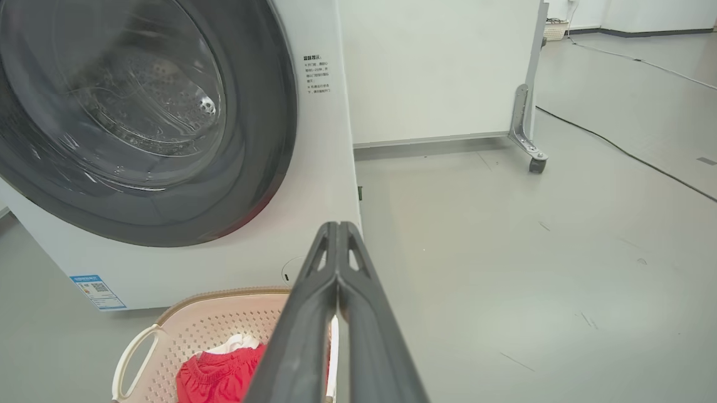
Looking through the camera, point (x=688, y=79) is about 64.0 in away.
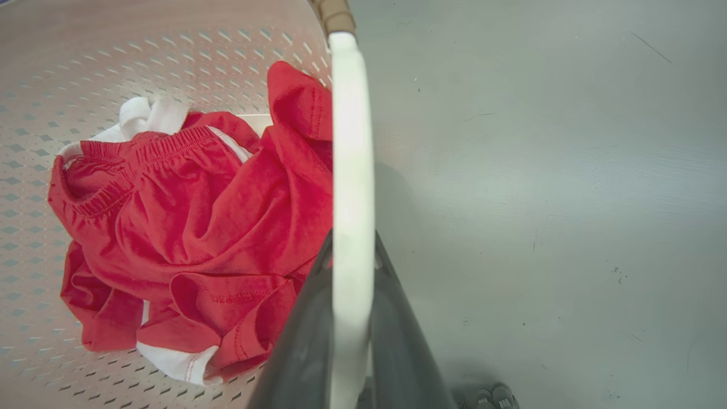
Looking through the camera, point (x=111, y=260) is about 7.4 in away.
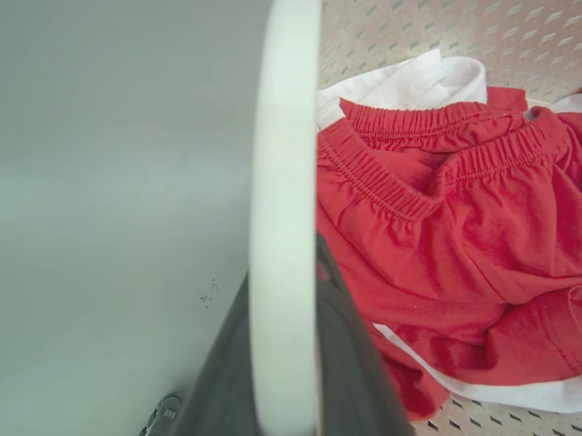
Looking through the camera, point (x=28, y=288) is about 12.6 in away.
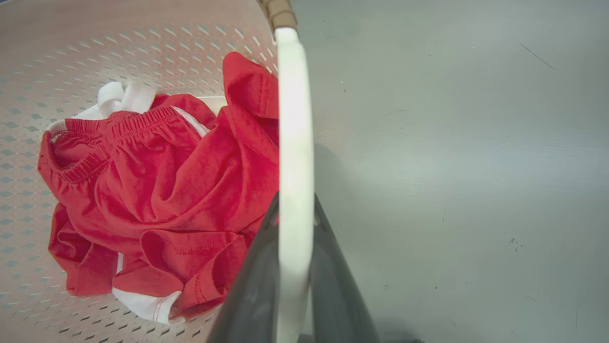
Looking through the camera, point (x=98, y=219) is about 7.2 in away.
